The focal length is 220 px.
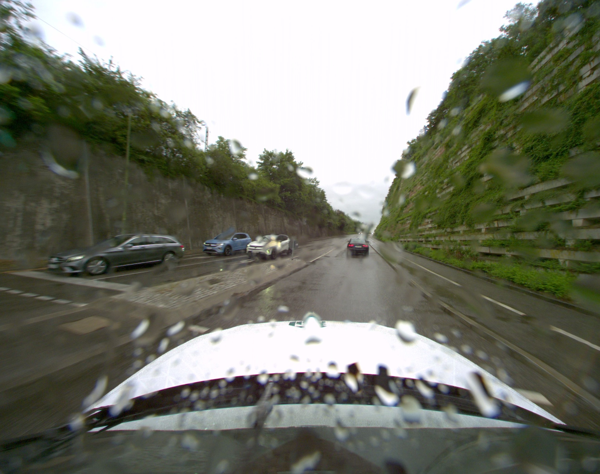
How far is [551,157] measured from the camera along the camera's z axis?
8143mm

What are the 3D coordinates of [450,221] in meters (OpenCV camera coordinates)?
(9.72, -0.94, 14.94)

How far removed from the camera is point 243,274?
7703mm

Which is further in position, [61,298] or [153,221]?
[153,221]

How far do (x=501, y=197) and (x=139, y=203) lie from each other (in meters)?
19.3

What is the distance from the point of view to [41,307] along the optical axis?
4415mm

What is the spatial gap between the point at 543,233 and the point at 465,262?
3.13m

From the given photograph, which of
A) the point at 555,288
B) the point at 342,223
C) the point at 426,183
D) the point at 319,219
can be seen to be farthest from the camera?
the point at 342,223

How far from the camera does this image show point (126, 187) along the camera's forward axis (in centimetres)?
1237

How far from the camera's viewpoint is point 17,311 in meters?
4.31

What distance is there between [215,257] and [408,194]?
33.9m

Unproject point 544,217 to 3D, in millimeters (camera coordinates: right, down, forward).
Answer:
(8165, -616, 7630)

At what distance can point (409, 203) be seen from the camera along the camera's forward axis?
3313 centimetres

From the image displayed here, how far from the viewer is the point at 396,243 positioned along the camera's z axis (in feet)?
94.3

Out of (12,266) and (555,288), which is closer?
(555,288)

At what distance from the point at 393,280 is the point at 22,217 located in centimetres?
1578

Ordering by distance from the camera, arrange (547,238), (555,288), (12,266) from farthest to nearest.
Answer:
(12,266)
(547,238)
(555,288)

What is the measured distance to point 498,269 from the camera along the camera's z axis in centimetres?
793

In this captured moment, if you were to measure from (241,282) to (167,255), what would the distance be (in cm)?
627

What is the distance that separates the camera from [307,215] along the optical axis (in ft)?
151

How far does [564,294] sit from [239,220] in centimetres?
2217

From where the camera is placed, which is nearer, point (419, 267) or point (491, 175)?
point (419, 267)

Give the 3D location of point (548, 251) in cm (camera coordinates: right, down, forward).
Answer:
(769, 48, 705)
